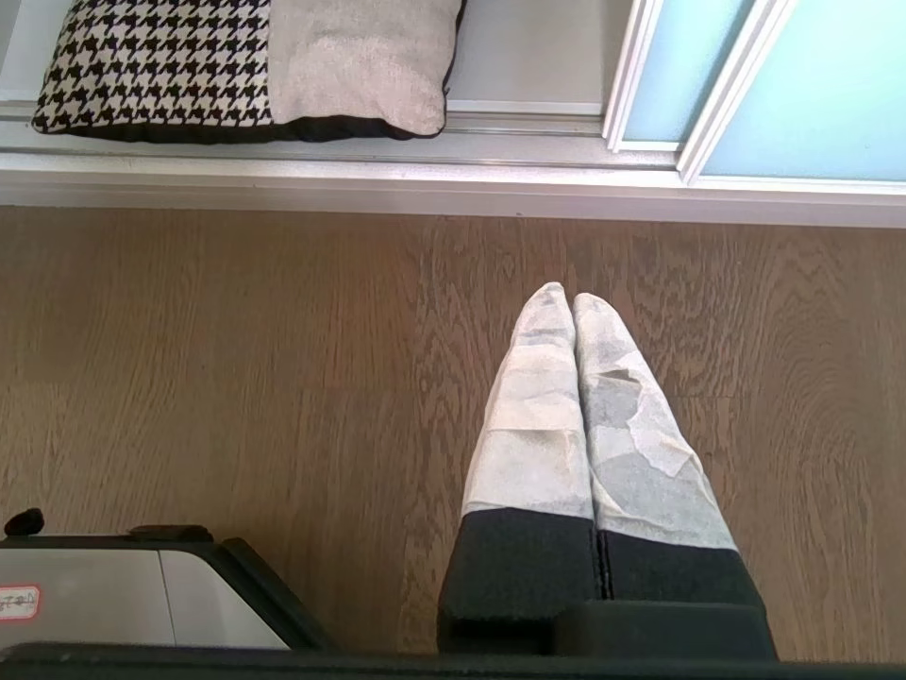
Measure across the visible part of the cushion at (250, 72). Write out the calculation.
Actual size: about 42.7 cm
Edge pixels: (44, 72), (450, 72)
Apparent size = 450 - 44 = 406 px
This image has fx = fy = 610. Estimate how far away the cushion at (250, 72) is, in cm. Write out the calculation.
Distance from the camera = focal length * actual size / apparent size = 610 * 42.7 / 406 = 64.2 cm
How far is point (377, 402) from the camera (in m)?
0.735
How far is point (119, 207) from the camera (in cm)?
79.3
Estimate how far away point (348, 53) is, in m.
0.597
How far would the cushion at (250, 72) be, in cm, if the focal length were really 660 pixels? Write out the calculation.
Distance from the camera = focal length * actual size / apparent size = 660 * 42.7 / 406 = 69.4 cm
